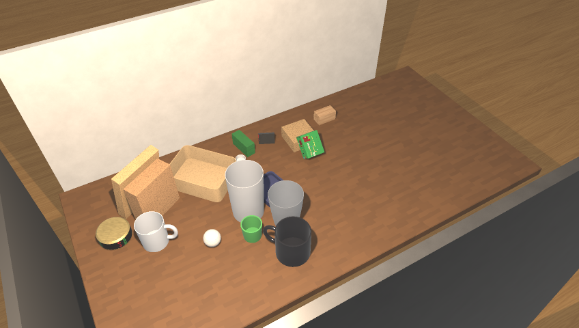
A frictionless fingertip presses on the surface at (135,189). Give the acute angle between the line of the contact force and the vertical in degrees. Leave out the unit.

0

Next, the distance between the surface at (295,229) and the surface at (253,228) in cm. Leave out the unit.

12

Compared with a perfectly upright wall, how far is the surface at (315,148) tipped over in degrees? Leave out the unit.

45

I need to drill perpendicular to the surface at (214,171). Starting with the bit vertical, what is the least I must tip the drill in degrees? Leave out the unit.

0

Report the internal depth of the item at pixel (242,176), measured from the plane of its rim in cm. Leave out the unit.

15

